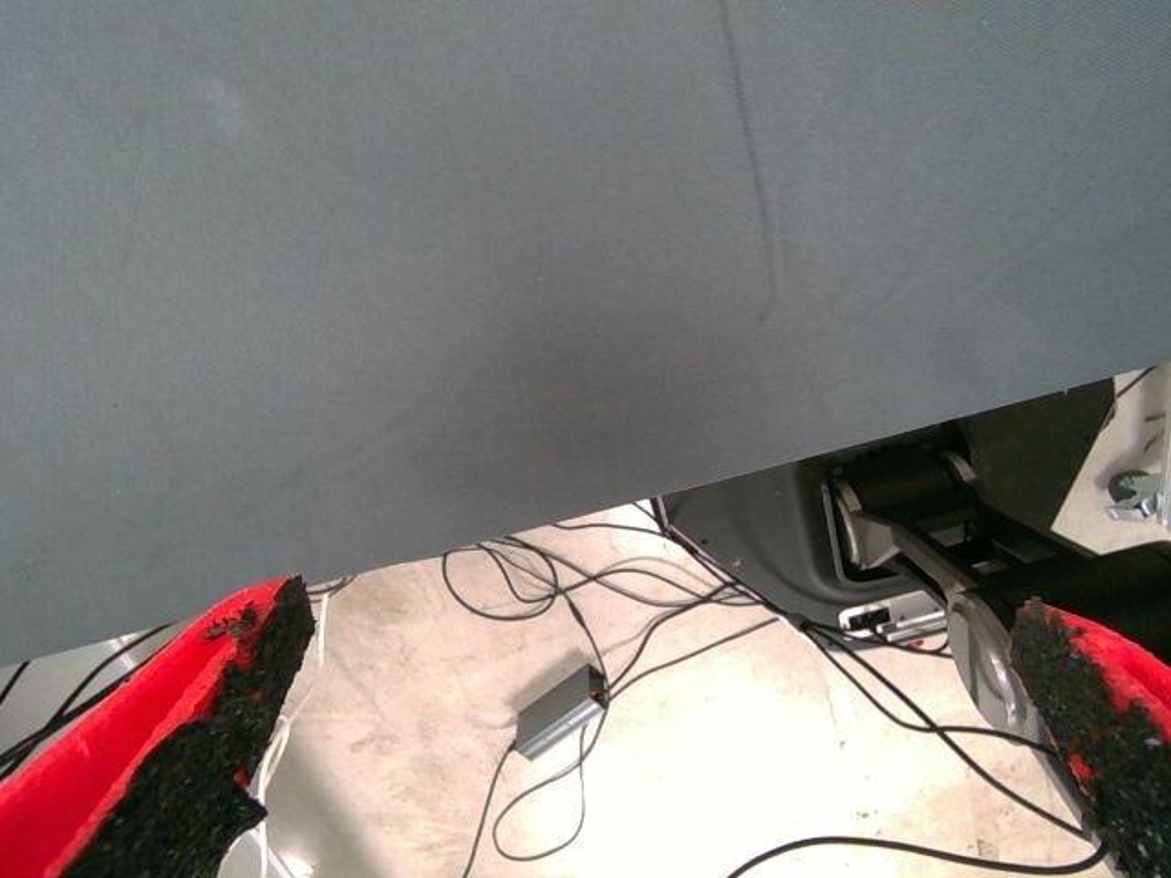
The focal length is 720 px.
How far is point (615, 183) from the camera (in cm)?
26.4
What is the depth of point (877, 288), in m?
0.285
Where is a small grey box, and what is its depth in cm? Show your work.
Pixel: (575, 699)
Endpoints: (514, 746), (602, 680)
Size in pixels = sqrt((602 - 514)^2 + (746 - 680)^2) = 110 px
Physical size: about 26.5 cm
Distance = focal length * physical size / size in pixels = 720 * 26.5 / 110 = 173.5 cm
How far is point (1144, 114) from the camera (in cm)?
26.2
